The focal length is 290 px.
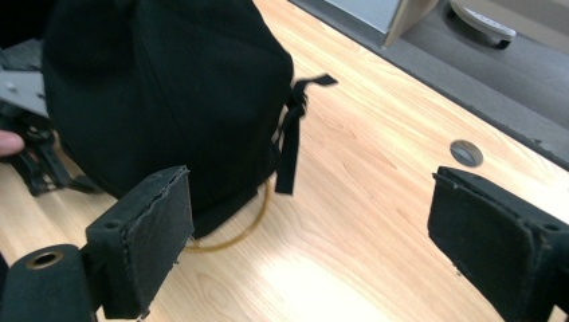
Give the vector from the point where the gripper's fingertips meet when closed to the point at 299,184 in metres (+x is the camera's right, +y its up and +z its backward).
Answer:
(0.013, -0.021, -0.268)

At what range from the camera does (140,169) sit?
0.169 meters

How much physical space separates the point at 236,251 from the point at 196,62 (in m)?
0.231

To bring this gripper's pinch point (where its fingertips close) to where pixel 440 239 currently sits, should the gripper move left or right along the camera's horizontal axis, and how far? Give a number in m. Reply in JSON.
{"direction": "right", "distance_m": 0.040}

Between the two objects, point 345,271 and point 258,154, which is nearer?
point 258,154

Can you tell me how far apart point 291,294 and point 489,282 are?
26.5 centimetres

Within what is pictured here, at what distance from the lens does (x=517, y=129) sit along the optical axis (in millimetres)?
1296

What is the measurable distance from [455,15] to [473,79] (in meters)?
0.583

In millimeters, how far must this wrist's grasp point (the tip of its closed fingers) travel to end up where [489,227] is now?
59

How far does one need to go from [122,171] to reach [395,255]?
11.89 inches

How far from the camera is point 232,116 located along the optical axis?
0.166 meters

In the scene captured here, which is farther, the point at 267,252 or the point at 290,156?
the point at 267,252

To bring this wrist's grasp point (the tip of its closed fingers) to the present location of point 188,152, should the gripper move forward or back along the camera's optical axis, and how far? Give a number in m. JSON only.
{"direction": "forward", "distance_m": 0.050}

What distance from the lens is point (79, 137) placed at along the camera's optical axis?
175 millimetres

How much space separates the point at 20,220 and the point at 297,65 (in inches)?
17.26

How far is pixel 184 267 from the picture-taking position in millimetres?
314

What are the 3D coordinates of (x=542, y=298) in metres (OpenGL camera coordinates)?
(0.055, -0.029, -0.061)

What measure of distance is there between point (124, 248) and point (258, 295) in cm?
27.3

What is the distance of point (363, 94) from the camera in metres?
0.482

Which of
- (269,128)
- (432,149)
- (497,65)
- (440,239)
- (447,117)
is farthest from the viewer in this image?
(497,65)

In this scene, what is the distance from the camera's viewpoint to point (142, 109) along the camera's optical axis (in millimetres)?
158

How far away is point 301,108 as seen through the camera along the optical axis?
0.801 feet

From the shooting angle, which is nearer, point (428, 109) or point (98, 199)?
point (98, 199)

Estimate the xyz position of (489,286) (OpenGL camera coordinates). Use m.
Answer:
(0.051, -0.031, -0.072)

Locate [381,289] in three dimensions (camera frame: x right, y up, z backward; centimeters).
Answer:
(10.9, -14.0, -31.9)

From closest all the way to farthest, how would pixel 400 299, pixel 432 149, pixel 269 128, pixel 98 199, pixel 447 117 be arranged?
pixel 269 128 < pixel 400 299 < pixel 98 199 < pixel 432 149 < pixel 447 117

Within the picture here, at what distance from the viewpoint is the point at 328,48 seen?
541 mm
